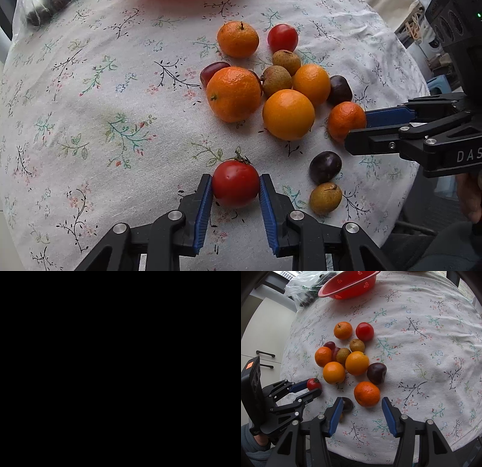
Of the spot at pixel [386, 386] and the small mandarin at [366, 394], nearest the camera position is the small mandarin at [366, 394].
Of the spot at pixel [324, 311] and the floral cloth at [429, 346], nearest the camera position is the floral cloth at [429, 346].
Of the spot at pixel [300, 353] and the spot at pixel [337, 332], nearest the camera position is the spot at pixel [337, 332].
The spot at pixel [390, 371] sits 14 cm from the camera.
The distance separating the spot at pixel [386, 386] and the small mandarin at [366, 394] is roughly 4 cm.
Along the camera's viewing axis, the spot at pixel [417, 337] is 12 cm out.
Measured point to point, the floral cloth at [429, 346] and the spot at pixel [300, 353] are 32 cm apart.
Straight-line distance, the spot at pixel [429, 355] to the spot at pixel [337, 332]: 16 cm.
